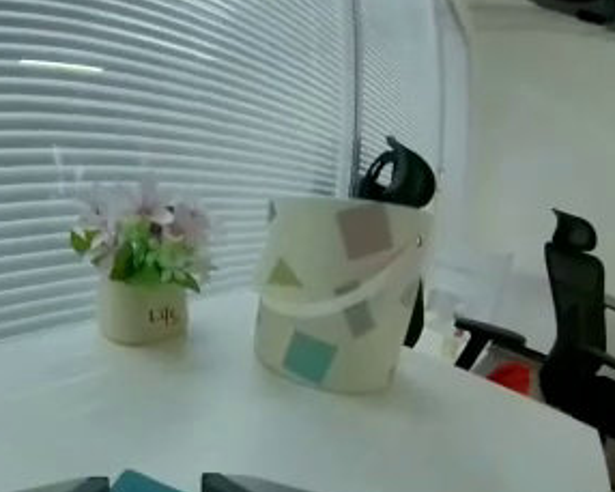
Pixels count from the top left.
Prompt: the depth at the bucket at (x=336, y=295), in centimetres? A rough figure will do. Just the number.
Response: 32

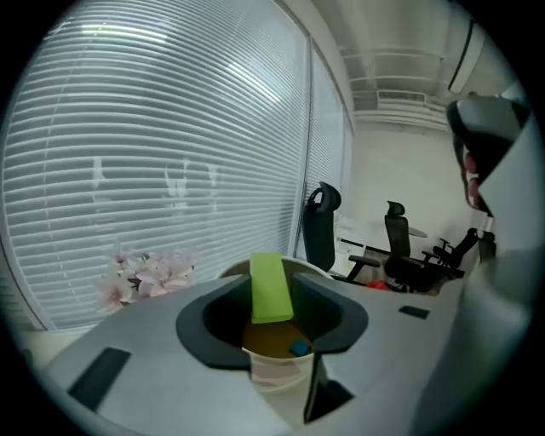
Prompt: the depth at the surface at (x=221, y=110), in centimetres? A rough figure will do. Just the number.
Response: 29

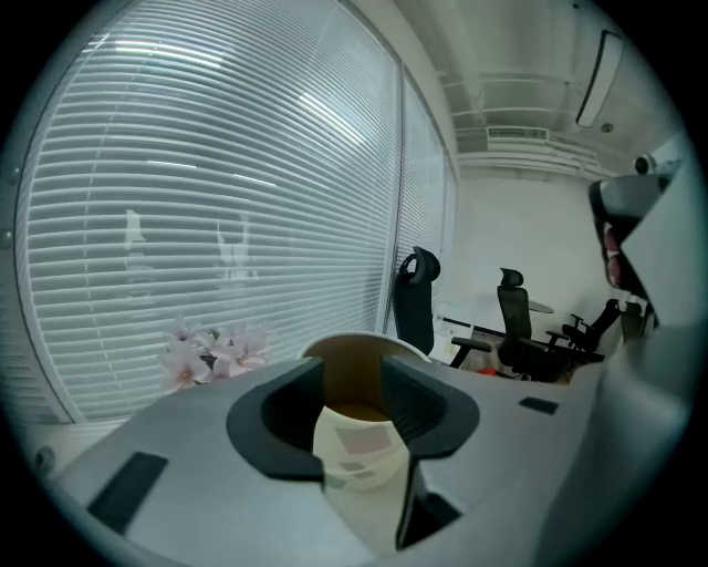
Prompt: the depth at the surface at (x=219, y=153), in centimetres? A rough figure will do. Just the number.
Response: 21

